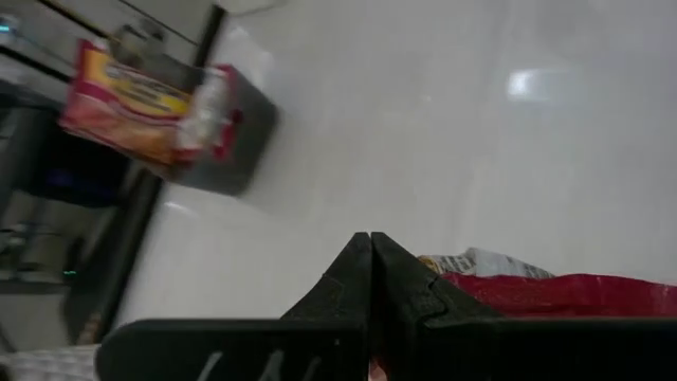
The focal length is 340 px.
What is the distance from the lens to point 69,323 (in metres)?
2.109

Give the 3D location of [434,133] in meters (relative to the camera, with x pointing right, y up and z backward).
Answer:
(0.083, 0.053, -0.303)

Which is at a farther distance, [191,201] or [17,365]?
[191,201]

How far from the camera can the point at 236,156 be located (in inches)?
14.56

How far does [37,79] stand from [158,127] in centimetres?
297.3

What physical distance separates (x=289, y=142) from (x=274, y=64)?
0.128m

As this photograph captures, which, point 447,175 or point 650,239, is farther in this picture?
point 447,175

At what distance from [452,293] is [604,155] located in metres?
0.234

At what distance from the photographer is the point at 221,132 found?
1.128ft

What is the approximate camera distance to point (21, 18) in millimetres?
2628

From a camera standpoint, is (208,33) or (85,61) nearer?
(85,61)

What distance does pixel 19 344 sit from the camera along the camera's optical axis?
7.695 feet

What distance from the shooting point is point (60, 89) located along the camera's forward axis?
261.3 centimetres

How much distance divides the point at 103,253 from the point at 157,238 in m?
2.100

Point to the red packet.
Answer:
(529, 291)

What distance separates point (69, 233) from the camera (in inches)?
94.69

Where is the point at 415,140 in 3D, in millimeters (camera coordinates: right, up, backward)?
(68, 48, -311)

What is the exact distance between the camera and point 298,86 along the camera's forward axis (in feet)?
1.355
